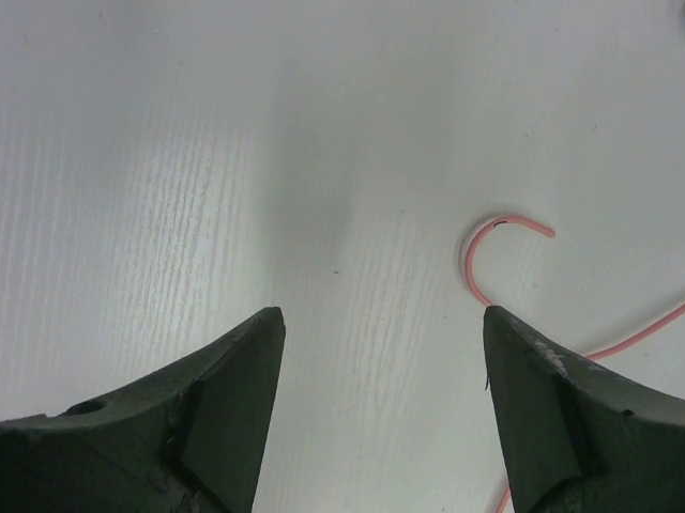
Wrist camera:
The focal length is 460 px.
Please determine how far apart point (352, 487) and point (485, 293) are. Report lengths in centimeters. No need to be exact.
14 centimeters

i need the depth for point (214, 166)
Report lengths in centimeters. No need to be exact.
23 centimeters

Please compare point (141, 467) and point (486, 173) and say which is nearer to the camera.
point (141, 467)

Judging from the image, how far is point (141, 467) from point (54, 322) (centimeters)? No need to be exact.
20 centimeters

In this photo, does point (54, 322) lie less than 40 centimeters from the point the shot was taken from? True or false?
true

